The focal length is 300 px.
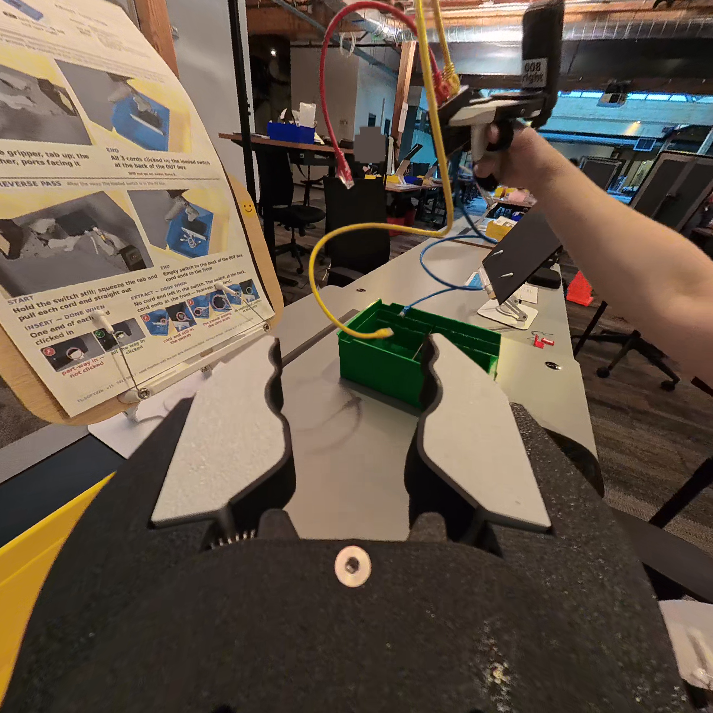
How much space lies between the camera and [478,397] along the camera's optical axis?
0.091 metres

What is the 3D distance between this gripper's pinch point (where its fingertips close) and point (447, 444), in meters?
0.079

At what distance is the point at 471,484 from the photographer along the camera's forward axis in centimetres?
6.7

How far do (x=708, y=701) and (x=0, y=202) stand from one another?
2.538 ft

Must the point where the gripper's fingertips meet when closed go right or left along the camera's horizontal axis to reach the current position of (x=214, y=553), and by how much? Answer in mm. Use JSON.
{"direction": "left", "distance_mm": 23}

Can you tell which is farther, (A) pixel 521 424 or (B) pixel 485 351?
(B) pixel 485 351

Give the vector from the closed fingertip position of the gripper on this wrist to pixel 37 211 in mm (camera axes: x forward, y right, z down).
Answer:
(119, -279, -119)

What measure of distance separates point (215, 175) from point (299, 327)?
39.7 cm

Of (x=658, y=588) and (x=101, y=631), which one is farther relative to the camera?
(x=658, y=588)

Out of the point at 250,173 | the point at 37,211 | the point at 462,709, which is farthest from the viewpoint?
the point at 250,173

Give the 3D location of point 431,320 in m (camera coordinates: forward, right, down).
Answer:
(0.677, 0.169, -0.081)

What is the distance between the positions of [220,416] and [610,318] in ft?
12.252

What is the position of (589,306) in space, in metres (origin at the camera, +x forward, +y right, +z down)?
(3.146, 2.450, -0.525)

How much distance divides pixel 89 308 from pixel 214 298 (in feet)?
0.449

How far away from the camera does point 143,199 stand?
33.4 centimetres

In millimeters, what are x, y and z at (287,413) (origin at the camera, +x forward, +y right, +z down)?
(513, -118, 98)

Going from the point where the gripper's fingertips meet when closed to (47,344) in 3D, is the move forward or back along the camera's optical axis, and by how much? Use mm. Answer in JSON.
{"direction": "forward", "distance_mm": 127}

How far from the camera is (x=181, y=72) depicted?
3.975 metres

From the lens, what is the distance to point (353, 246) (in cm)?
160.3

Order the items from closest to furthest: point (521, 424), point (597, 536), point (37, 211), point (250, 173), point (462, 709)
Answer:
point (462, 709)
point (597, 536)
point (521, 424)
point (37, 211)
point (250, 173)

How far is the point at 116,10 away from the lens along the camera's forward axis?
36.6 cm

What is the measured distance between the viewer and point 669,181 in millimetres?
1373

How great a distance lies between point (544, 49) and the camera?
0.370 metres

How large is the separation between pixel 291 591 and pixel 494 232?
2275mm

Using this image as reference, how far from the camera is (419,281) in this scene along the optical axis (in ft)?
4.093

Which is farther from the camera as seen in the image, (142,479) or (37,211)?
(37,211)

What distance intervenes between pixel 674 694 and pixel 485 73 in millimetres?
7126
